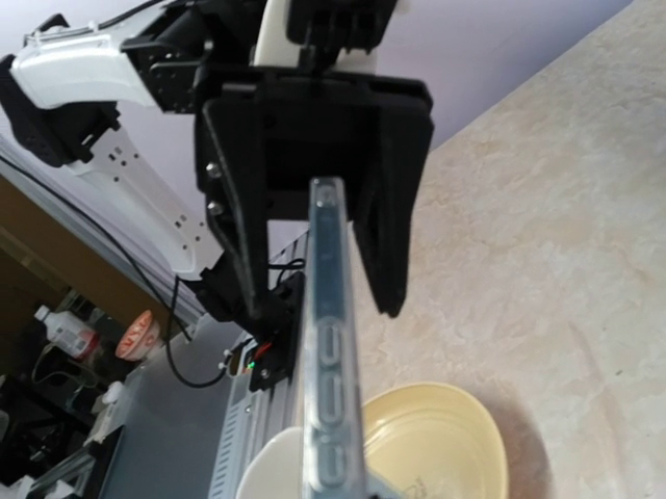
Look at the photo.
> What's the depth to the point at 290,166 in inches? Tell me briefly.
About 8.9 inches from the camera.
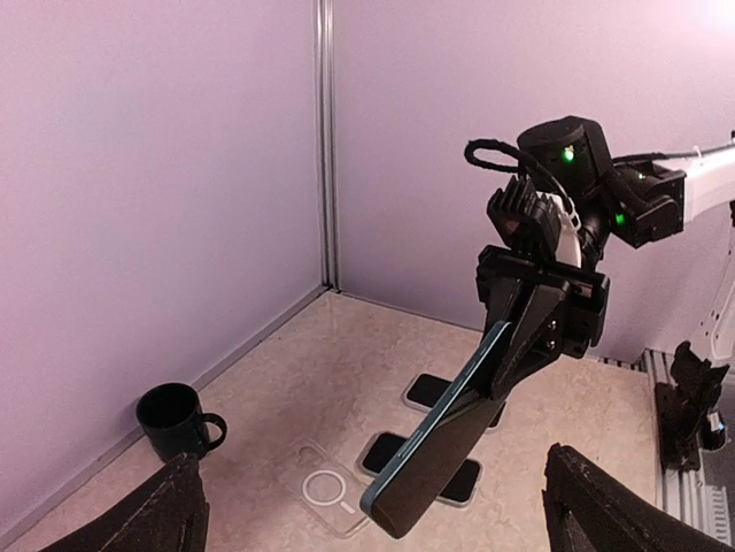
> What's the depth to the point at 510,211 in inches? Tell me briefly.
About 8.3 inches from the camera.
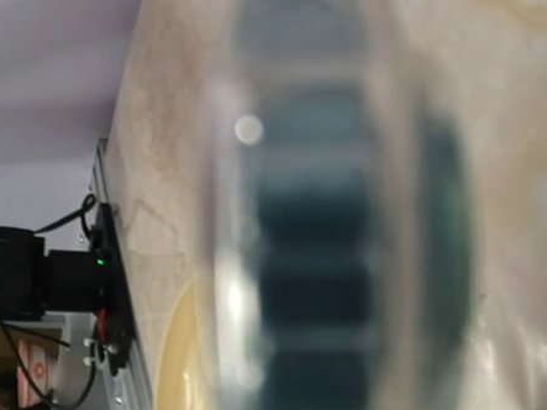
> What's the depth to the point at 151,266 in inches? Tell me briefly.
About 20.3 inches from the camera.
